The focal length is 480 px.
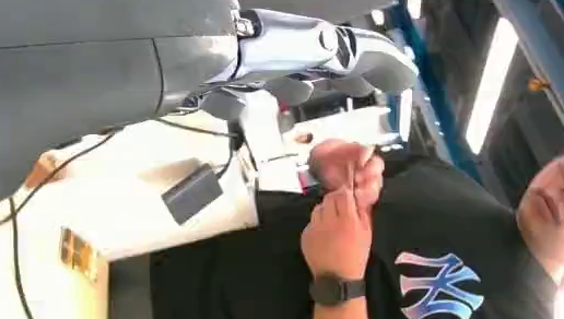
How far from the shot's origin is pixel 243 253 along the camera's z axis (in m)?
0.756

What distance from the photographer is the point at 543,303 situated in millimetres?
602

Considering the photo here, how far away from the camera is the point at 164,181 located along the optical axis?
25.48 inches

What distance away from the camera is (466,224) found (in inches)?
26.68

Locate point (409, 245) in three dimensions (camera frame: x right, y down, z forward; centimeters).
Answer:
(18.3, 12.4, 67.0)

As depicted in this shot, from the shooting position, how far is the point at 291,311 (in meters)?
0.697

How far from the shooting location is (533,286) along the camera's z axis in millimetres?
612

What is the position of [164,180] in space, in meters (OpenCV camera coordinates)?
(-0.158, 0.030, 0.647)

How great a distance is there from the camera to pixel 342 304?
0.601m

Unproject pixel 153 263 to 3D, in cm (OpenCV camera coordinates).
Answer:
(-21.3, 17.4, 78.6)

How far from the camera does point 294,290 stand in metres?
0.709

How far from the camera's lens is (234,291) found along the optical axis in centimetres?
72.6
